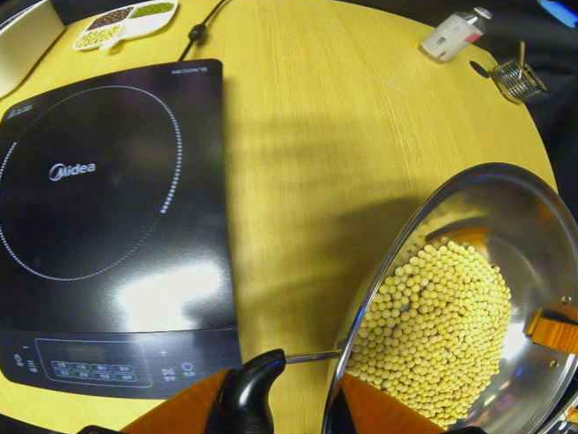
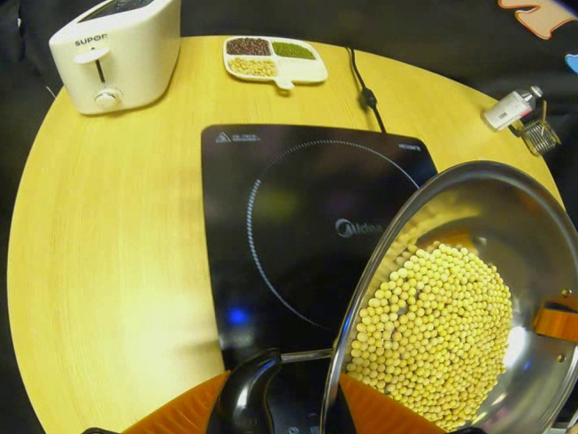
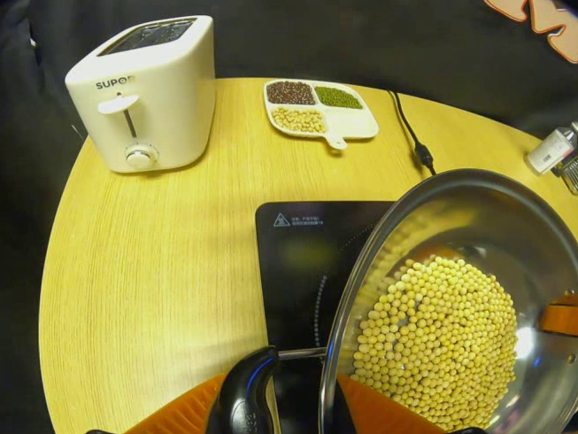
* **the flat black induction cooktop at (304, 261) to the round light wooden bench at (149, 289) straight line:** 5.5 inches
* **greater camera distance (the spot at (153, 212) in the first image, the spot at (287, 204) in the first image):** the spot at (287, 204) in the first image
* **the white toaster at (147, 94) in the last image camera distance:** 7.7 inches
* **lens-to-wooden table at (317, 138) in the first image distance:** 11.8 inches
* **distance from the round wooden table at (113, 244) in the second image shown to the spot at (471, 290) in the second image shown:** 12.7 inches
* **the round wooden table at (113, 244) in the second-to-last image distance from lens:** 9.1 inches
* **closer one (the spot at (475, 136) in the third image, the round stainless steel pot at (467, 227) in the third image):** the round stainless steel pot at (467, 227) in the third image
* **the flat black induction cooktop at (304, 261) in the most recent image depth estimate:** 8.5 inches
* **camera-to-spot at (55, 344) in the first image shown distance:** 6.4 inches
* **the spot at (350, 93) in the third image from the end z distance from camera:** 12.8 inches
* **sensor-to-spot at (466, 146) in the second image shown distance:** 17.5 inches
